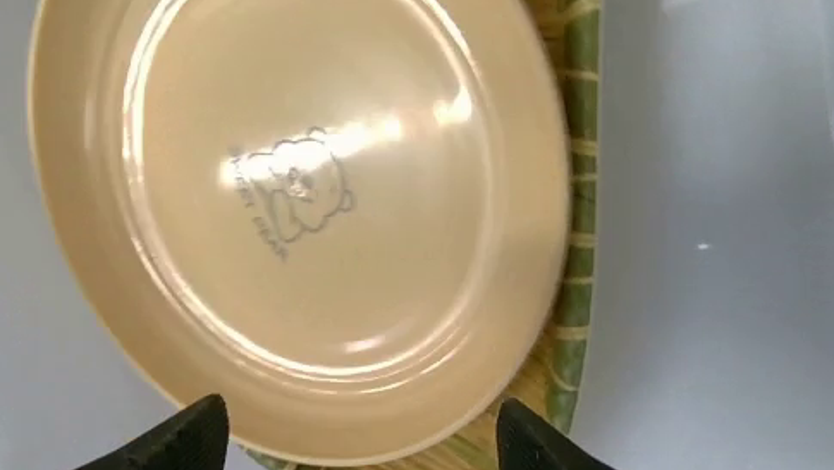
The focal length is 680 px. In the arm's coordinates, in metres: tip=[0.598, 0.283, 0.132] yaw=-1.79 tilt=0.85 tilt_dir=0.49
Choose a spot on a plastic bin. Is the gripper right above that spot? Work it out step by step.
Plastic bin: pixel (750, 259)
Going straight down, the gripper lands at: (493, 344)
Gap right in the image ≈ 0.058 m
Gap up in the image ≈ 0.026 m
Image right, in the arm's axes = (cos(yaw), sin(yaw)) = (cos(-1.79), sin(-1.79)) = (-0.217, -0.976)
Image up, in the arm's axes = (-sin(yaw), cos(yaw)) = (0.976, -0.217)
Move = gap right × image right + gap up × image up = 0.058 × (-0.217, -0.976) + 0.026 × (0.976, -0.217) = (0.013, -0.062) m
New position = tip + move = (0.598, 0.283) + (0.013, -0.062) = (0.611, 0.221) m
Length of the move = √(0.013² + (-0.062)²) = 0.063 m
Lined up (within 0.02 m)? 0.063 ≥ 0.02, so no
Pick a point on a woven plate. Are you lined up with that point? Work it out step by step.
Woven plate: pixel (552, 362)
Going straight down, the gripper lands at: (493, 344)
Gap right in the image ≈ 0.016 m
Gap up in the image ≈ -0.004 m
Image right, in the arm's axes = (cos(yaw), sin(yaw)) = (cos(-1.79), sin(-1.79)) = (-0.217, -0.976)
Image up, in the arm's axes = (-sin(yaw), cos(yaw)) = (0.976, -0.217)
Move = gap right × image right + gap up × image up = 0.016 × (-0.217, -0.976) + (-0.004) × (0.976, -0.217) = (-0.007, -0.015) m
New position = tip + move = (0.598, 0.283) + (-0.007, -0.015) = (0.591, 0.268) m
Length of the move = √((-0.007)² + (-0.015)²) = 0.017 m
Lined up (within 0.02 m)? 0.017 < 0.02, so yes
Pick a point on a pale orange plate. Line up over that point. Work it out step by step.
Pale orange plate: pixel (305, 191)
Going straight down, the gripper lands at: (493, 344)
Gap right in the image ≈ -0.076 m
Gap up in the image ≈ 0.039 m
Image right, in the arm's axes = (cos(yaw), sin(yaw)) = (cos(-1.79), sin(-1.79)) = (-0.217, -0.976)
Image up, in the arm's axes = (-sin(yaw), cos(yaw)) = (0.976, -0.217)
Move = gap right × image right + gap up × image up = -0.076 × (-0.217, -0.976) + 0.039 × (0.976, -0.217) = (0.055, 0.066) m
New position = tip + move = (0.598, 0.283) + (0.055, 0.066) = (0.653, 0.349) m
Length of the move = √(0.055² + 0.066²) = 0.086 m
Lined up before moving (within 0.02 m)? 0.086 ≥ 0.02, so no
